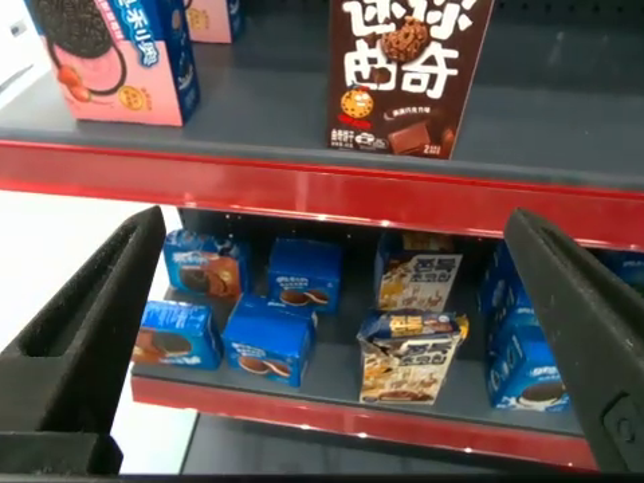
The real-world distance between the point at (625, 46) and the crumpled pack at (415, 356) is approximately 37.6 cm.
The distance between the lens and the crumpled pack at (415, 356) is 51.3 cm.
By my estimate, the point at (493, 102) is 34.6 cm from the camera.
Of the point at (510, 389) and the point at (373, 181), the more remote from the camera is the point at (510, 389).
